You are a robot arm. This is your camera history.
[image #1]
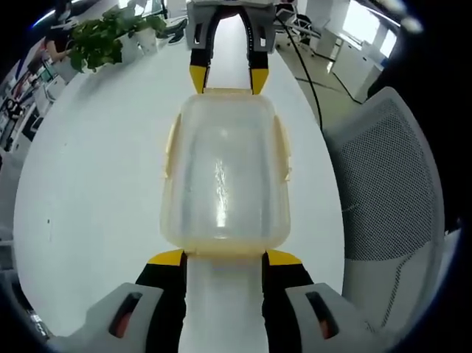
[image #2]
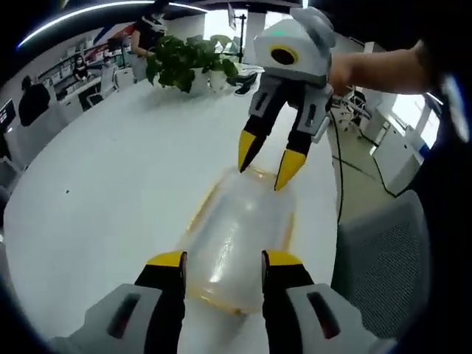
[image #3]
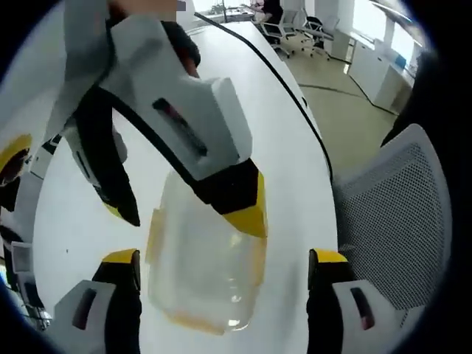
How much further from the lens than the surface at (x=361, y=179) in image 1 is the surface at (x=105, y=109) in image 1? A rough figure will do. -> 68 mm
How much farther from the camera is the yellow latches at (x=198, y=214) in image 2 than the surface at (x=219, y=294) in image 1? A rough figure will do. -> 95 mm
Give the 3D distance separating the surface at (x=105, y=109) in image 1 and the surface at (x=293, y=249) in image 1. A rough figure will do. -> 486 mm
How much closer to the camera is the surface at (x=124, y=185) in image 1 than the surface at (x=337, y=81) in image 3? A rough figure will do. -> 1374 mm
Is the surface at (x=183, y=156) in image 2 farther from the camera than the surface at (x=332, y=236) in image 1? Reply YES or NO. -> YES
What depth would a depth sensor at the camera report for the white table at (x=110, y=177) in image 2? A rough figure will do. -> 276 mm
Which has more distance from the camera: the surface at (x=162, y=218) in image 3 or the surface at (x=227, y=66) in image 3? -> the surface at (x=227, y=66) in image 3
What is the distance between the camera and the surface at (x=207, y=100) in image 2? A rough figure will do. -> 548 mm
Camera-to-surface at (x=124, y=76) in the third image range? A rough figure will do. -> 37 mm
